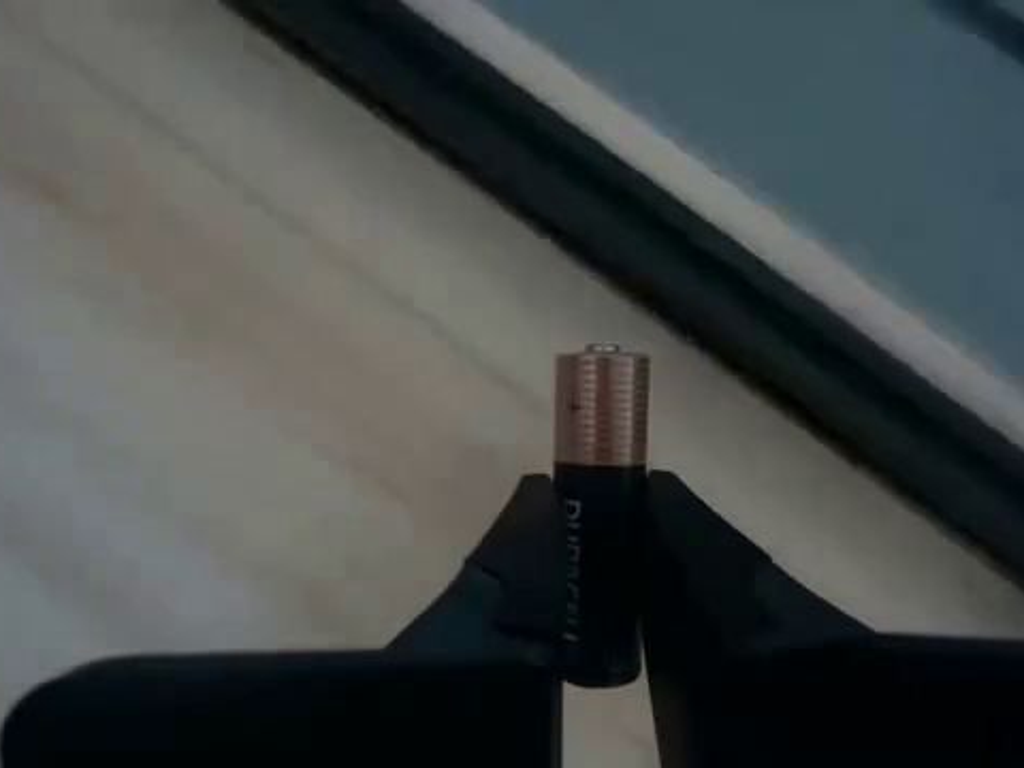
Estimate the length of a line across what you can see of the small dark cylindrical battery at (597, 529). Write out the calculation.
Actual span: about 4.7 cm
Edges: (593, 686), (603, 345)
Span in pixels = sqrt((603 - 593)^2 + (686 - 345)^2) = 341 px
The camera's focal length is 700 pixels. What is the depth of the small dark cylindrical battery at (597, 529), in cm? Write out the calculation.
Depth = focal length * actual span / span in pixels = 700 * 4.7 / 341 = 9.6 cm
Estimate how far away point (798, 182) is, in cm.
16.5
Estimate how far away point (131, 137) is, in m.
0.163
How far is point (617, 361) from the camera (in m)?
0.099
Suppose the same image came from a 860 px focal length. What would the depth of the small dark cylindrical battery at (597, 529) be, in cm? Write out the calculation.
Depth = focal length * actual span / span in pixels = 860 * 4.7 / 341 = 11.9 cm
